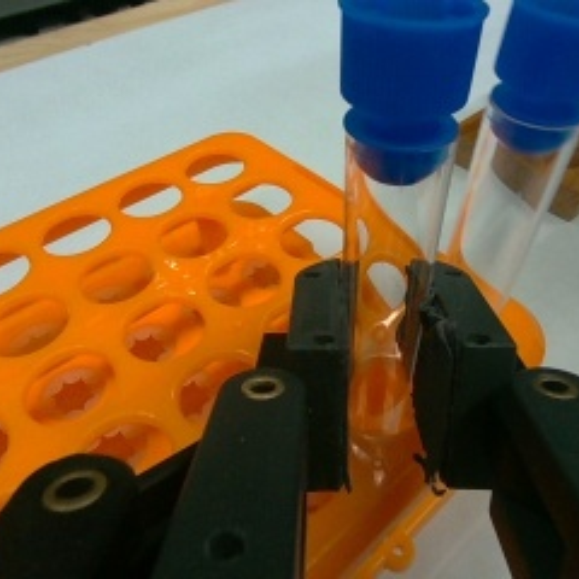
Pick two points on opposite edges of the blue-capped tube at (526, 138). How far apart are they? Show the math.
Actual span: about 1.3 cm
Edge pixels: (483, 121), (570, 157)
Apparent span = sqrt((570 - 483)^2 + (157 - 121)^2) = 94 px
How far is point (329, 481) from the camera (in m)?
0.081
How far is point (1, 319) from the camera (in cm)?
12.1
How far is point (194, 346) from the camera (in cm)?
11.9
